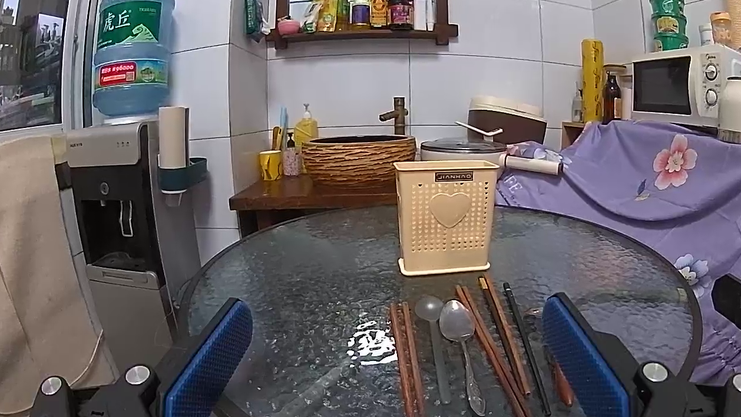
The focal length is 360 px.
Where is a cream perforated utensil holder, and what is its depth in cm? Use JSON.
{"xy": [446, 200], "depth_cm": 49.0}
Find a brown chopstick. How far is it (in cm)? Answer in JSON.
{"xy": [505, 331], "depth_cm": 35.6}
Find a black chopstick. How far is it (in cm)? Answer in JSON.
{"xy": [508, 293], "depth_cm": 43.4}
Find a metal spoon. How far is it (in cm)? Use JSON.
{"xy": [456, 322], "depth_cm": 36.1}
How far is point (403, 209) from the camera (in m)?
0.489
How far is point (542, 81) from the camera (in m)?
1.457
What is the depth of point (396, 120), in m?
1.373
